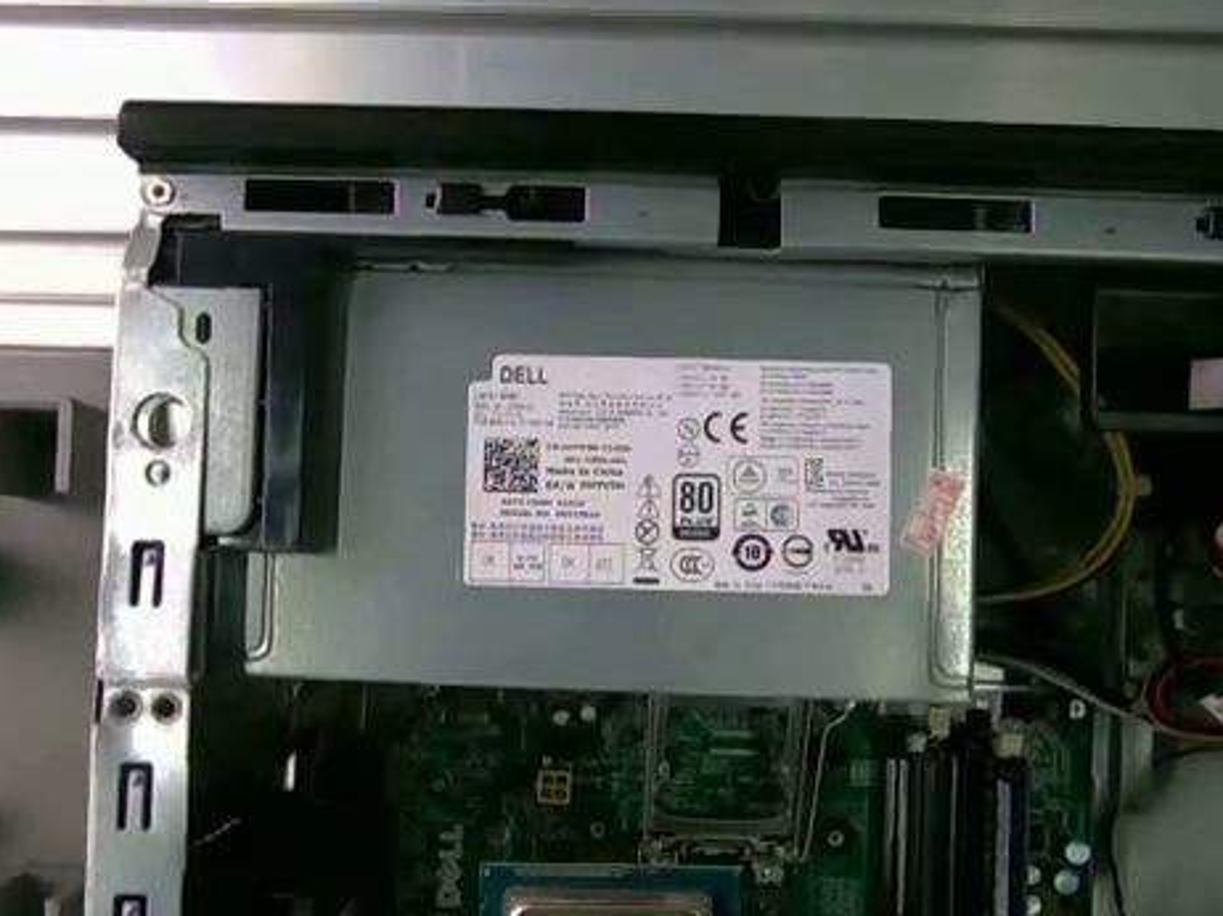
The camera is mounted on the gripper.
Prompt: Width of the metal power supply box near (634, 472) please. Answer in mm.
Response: Approx. 78 mm.

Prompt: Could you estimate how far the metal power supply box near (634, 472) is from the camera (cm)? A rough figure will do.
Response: Approx. 19 cm.

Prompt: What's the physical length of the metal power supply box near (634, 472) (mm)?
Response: Approx. 115 mm.

